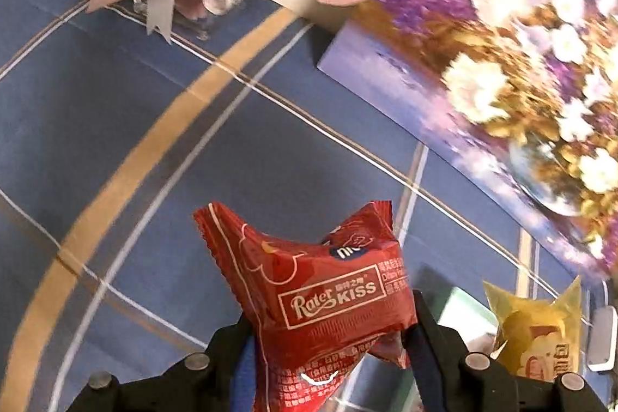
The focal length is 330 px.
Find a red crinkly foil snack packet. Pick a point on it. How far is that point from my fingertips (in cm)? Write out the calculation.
Where the fingertips would meet: pixel (332, 299), depth ≈ 13.1 cm
Red crinkly foil snack packet: pixel (329, 302), depth ≈ 9.0 cm
Forward = object depth − fingertip depth = 9.0 − 13.1 = -4.1 cm
Right of the fingertips ≈ -0.1 cm
Down from the fingertips ≈ -1.0 cm
Straight-line distance = √(forward² + right² + down²) = √((-4.1)² + (-0.1)² + (-1.0)²) = 4.2 cm
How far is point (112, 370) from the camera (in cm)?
17.4
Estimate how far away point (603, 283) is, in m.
0.48
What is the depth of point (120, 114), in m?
0.24
